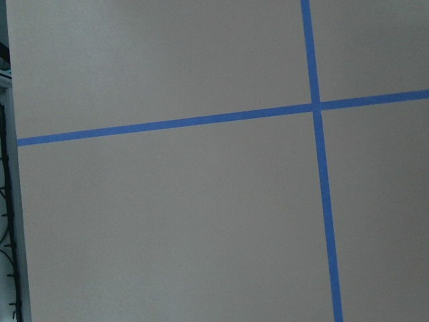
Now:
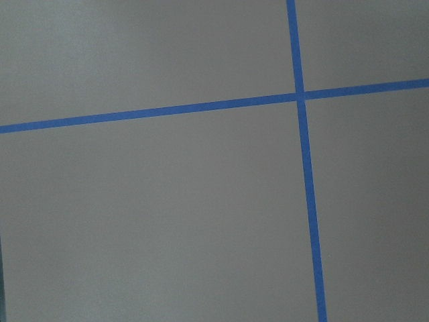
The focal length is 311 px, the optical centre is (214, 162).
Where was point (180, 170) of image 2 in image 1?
[197, 180]
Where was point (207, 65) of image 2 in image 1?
[223, 77]
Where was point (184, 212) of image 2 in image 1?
[201, 221]
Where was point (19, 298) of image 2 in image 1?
[43, 303]
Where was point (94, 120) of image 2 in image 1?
[113, 132]
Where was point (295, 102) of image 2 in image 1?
[311, 113]
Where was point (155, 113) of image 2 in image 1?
[172, 124]
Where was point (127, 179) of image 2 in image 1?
[145, 189]
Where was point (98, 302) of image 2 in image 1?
[119, 308]
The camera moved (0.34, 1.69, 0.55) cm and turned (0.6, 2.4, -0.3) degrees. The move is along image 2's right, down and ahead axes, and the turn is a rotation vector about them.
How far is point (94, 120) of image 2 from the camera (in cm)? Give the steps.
Match in image 1: (113, 132)
Lens distortion: small
Corrected for the turn = (113, 132) rotated by (-0.6, -2.4, 0.3) degrees = (99, 134)
Shift in y = 134 - 120 = 14 px
Pixels from centre = 134 - 162 = -28 px
Depth = (focal length * move down - pixels from centre * move ahead) / shift = (311 * 1.69 - (-28) * 0.55) / 14 = (525.59 - (-15.4)) / 14 = 540.99 / 14 = 38.6 cm
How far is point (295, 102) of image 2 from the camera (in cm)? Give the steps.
Match in image 1: (311, 113)
Lens distortion: small
Corrected for the turn = (311, 113) rotated by (-0.6, -2.4, 0.3) degrees = (297, 117)
Shift in y = 117 - 102 = 15 px
Pixels from centre = 117 - 162 = -45 px
Depth = (focal length * move down - pixels from centre * move ahead) / shift = (311 * 1.69 - (-45) * 0.55) / 15 = (525.59 - (-24.75)) / 15 = 550.34 / 15 = 36.7 cm
